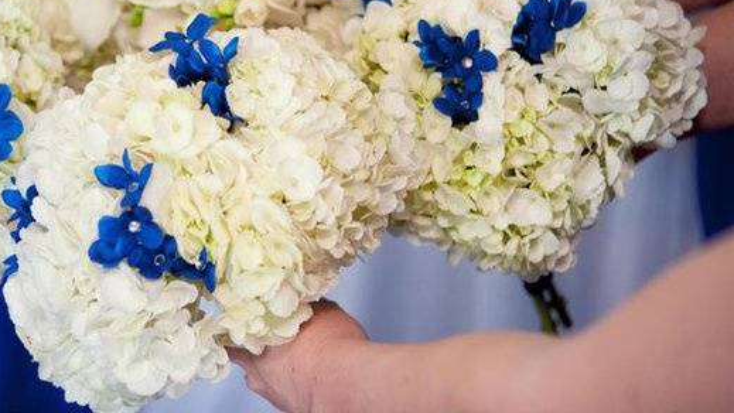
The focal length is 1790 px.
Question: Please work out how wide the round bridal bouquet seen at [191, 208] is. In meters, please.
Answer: Approximately 0.225 m

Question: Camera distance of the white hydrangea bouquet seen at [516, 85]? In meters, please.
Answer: Approximately 1.020 m

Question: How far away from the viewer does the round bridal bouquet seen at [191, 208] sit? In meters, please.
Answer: Approximately 0.935 m

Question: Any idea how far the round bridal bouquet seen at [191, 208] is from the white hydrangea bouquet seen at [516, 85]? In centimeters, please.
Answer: Approximately 21.3 cm

